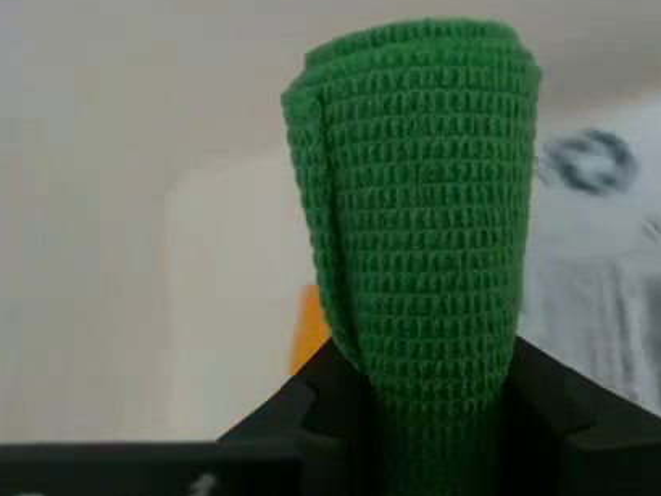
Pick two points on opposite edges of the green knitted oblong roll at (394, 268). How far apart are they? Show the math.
Real span ≈ 3.1 cm
Endpoints: (315, 268), (523, 268)
Span in pixels = 523 - 315 = 208 px
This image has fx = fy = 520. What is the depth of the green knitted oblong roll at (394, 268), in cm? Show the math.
Depth = focal length * real span / span in pixels = 520 * 3.1 / 208 = 7.8 cm
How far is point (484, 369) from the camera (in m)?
0.074
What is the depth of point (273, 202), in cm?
24.7
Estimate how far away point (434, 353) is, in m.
0.073
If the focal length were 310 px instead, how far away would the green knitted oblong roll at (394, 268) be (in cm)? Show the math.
Depth = focal length * real span / span in pixels = 310 * 3.1 / 208 = 4.6 cm
